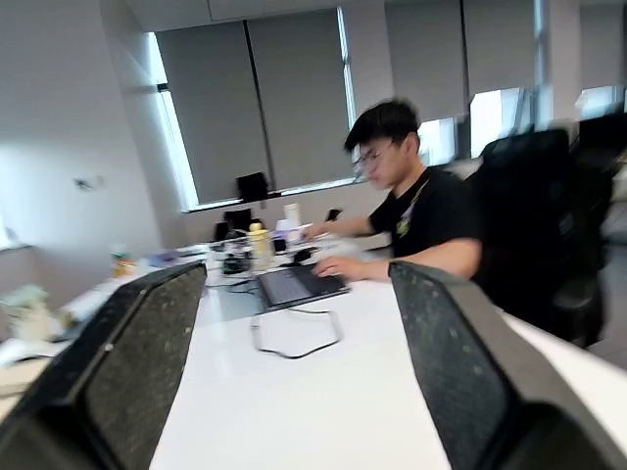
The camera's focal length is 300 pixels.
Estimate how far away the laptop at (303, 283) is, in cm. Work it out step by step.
Real size ≈ 24.0 cm
Opposite edges: (261, 293), (338, 276)
Apparent size = sqrt((338 - 261)^2 + (293 - 276)^2) = 79 px
Depth = focal length * real size / apparent size = 300 * 24.0 / 79 = 91.1 cm
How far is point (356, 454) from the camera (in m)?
0.335
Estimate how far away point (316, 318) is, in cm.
68.3
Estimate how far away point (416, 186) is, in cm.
96.8
